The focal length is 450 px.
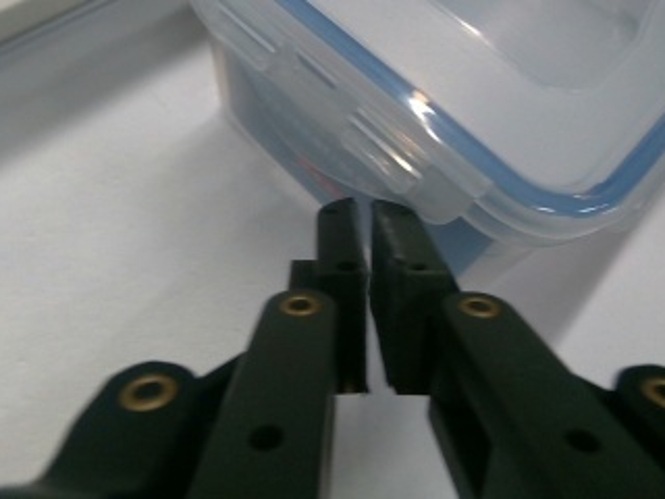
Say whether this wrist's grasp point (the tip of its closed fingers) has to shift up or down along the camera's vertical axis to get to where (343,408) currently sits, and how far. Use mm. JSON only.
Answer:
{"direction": "down", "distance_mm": 37}

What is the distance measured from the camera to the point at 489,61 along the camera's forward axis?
0.623ft

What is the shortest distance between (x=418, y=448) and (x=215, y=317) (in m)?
0.067

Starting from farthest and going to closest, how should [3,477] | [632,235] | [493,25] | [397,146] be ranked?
[493,25] > [632,235] > [3,477] > [397,146]

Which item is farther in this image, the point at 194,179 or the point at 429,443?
the point at 194,179

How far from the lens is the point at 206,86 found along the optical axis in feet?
0.545

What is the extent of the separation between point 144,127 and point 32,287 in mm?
63

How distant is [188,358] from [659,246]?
16.5cm

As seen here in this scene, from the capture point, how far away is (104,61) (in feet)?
0.541

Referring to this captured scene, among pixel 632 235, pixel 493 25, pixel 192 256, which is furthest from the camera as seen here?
pixel 493 25

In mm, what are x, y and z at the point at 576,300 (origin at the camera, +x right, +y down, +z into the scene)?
(80, 17, 147)

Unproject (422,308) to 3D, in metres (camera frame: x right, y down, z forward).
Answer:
(0.016, 0.011, 0.080)

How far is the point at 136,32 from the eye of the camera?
0.569 ft

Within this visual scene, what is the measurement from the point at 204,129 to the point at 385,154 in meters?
0.094

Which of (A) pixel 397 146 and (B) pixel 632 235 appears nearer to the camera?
(A) pixel 397 146

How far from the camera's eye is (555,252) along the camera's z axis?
0.506ft

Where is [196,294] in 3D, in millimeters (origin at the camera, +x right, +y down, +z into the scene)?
(-40, 13, 131)

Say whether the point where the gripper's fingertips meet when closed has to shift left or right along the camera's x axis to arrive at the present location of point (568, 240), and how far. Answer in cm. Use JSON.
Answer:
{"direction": "right", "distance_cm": 3.4}

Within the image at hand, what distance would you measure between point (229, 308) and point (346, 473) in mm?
54

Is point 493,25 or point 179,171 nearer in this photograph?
point 179,171

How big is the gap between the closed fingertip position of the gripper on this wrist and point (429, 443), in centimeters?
5.0

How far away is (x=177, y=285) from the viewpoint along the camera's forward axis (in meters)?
0.131

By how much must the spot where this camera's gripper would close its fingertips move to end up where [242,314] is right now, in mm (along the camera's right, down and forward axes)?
(-36, 13, 18)

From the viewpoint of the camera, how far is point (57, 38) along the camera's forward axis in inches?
6.56

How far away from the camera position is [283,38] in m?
0.095

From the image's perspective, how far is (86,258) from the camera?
13.1cm

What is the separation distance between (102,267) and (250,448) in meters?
0.101
